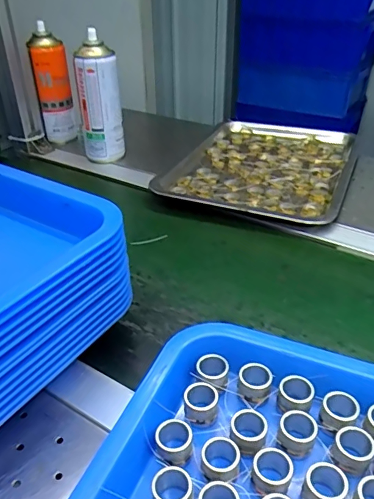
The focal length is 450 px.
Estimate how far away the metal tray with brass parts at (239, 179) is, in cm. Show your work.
Edge pixels: (154, 177), (344, 198)
Real size ≈ 29.2 cm
Size in pixels = √((344 - 154)² + (198 - 177)²) = 191 px
Distance = focal length × real size / size in pixels = 450 × 29.2 / 191 = 68.8 cm
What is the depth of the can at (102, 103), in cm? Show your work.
Edge pixels: (91, 27), (105, 163)
Real size ≈ 20.7 cm
Size in pixels = √((105 - 91)² + (163 - 27)²) = 137 px
Distance = focal length × real size / size in pixels = 450 × 20.7 / 137 = 68.0 cm
